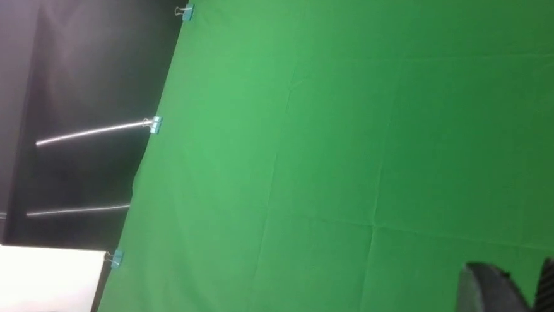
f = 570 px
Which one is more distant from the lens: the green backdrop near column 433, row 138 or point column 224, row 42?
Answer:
Looks like point column 224, row 42.
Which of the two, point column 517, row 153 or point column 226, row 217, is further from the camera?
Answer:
Point column 226, row 217 is further.
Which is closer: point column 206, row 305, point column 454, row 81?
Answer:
point column 454, row 81
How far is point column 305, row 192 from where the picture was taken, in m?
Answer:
I'd say 0.836m.
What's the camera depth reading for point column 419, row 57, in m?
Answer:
Roughly 0.776m.
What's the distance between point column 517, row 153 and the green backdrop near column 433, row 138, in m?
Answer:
Roughly 0.109m in a straight line.
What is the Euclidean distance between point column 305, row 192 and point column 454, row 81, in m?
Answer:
I get 0.262m.
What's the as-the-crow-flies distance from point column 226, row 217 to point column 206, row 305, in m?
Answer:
I'd say 0.138m.
